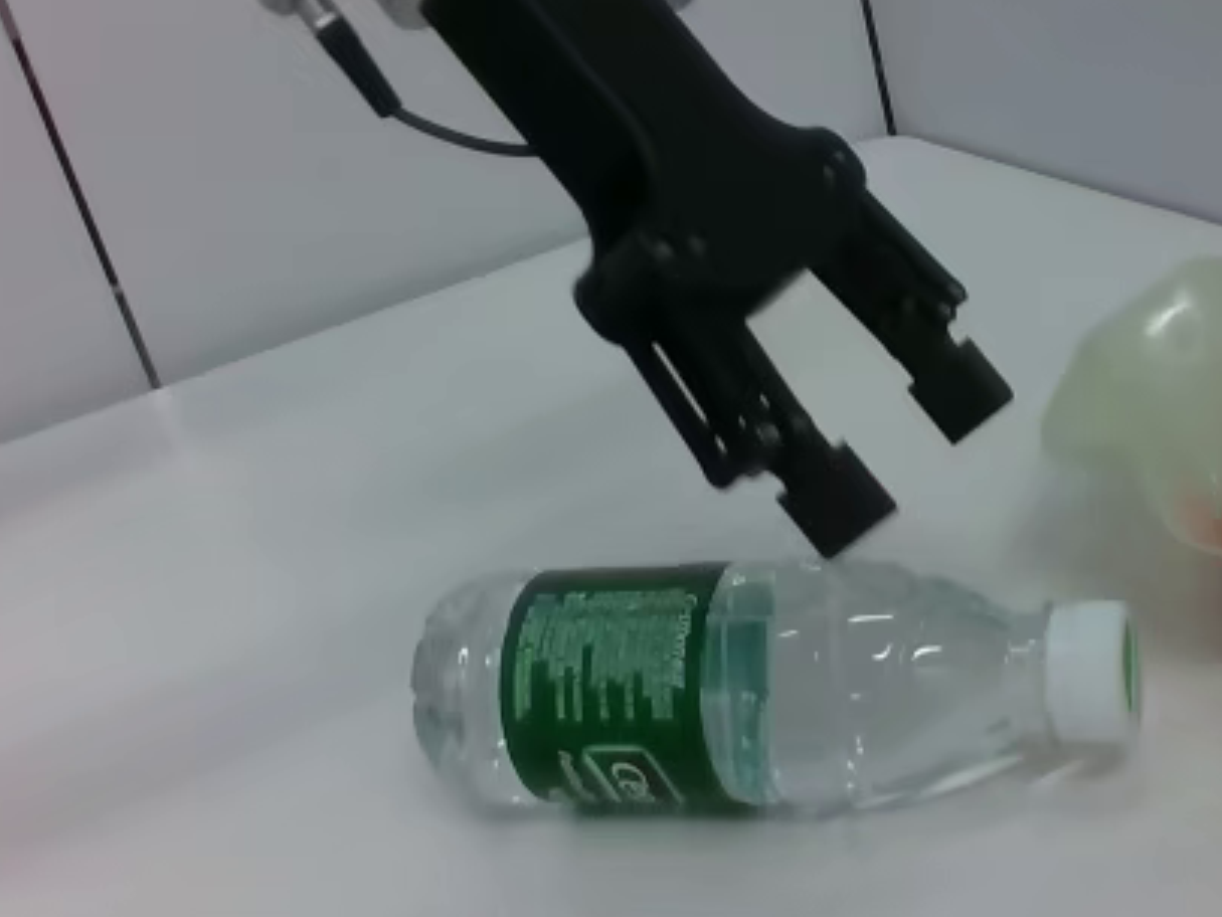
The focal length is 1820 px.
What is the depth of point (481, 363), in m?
0.794
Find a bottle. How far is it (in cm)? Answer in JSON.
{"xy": [725, 686], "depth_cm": 42.6}
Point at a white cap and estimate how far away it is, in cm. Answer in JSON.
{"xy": [1093, 701], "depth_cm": 41.1}
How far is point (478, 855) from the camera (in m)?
0.462
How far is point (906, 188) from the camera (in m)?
0.888
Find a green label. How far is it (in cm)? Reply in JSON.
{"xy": [604, 650], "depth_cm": 43.6}
